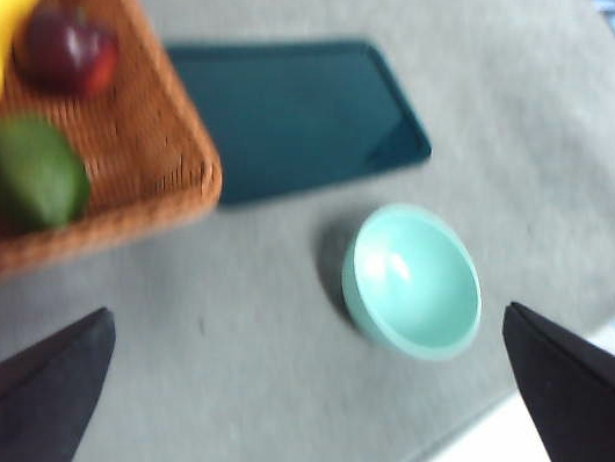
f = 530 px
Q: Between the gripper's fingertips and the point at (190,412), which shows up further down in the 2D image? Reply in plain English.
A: The point at (190,412) is further down in the 2D image.
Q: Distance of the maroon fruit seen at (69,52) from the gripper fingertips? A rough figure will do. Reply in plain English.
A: approx 0.30 meters
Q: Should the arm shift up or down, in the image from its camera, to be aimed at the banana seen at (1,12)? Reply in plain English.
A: That's a move up.
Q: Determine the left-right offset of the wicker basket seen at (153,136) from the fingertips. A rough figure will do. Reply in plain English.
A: I'd say 0.11 meters left.
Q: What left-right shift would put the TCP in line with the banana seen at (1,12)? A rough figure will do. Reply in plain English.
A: 0.21 meters left.
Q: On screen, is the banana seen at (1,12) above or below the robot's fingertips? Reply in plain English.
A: In the shot, the banana seen at (1,12) is above the robot's fingertips.
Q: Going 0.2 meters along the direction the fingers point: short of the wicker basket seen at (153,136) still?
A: yes
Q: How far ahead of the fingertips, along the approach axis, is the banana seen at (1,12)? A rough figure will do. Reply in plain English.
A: Approximately 0.26 meters.
